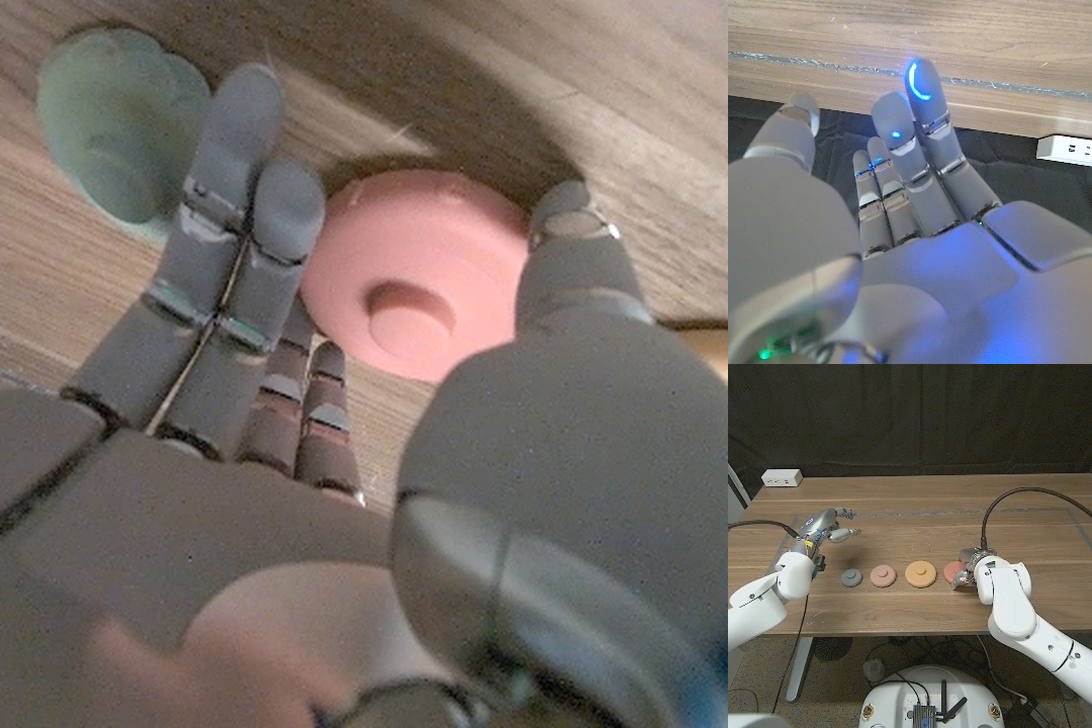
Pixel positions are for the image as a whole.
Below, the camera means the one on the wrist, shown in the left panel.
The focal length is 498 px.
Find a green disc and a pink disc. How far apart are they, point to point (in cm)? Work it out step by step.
Green disc: at (118, 132), depth ≈ 13.9 cm
Pink disc: at (417, 272), depth ≈ 13.4 cm
Gap in the image plane ≈ 9.0 cm
Depth gap = 13.9 - 13.4 = 0.5 cm
Distance = √(gap in the image plane² + depth gap²) = √(9.0² + 0.5²) = 9.0 cm
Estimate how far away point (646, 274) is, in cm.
14.6
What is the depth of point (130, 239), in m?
0.21
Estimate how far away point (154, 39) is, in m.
0.14
